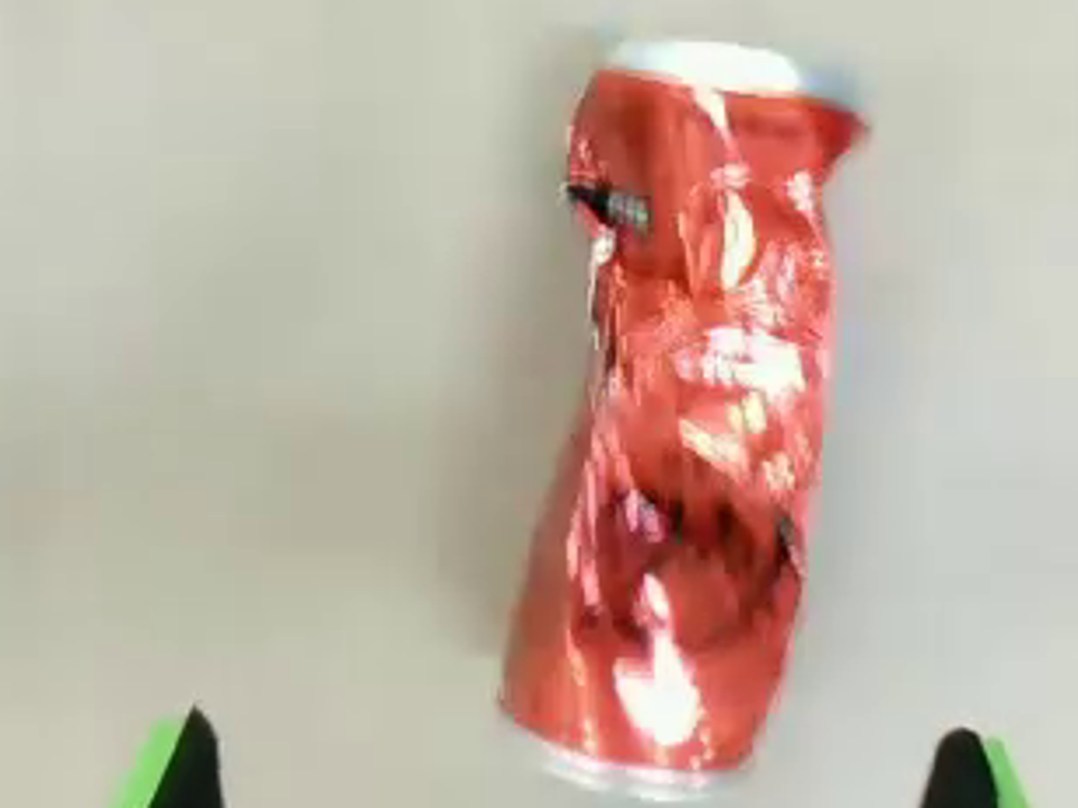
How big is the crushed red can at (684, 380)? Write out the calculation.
Physical span: about 13.0 cm
Endpoints: (630, 793), (728, 44)
Span in the image = sqrt((728 - 630)^2 + (793 - 44)^2) = 755 px
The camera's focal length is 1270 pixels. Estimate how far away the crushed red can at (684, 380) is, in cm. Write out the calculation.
Depth = focal length * physical span / span in the image = 1270 * 13.0 / 755 = 21.9 cm
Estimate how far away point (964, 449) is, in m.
0.26
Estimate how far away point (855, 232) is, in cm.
24.8
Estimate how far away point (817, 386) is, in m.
0.21
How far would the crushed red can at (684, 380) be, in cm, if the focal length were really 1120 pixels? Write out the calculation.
Depth = focal length * physical span / span in the image = 1120 * 13.0 / 755 = 19.3 cm
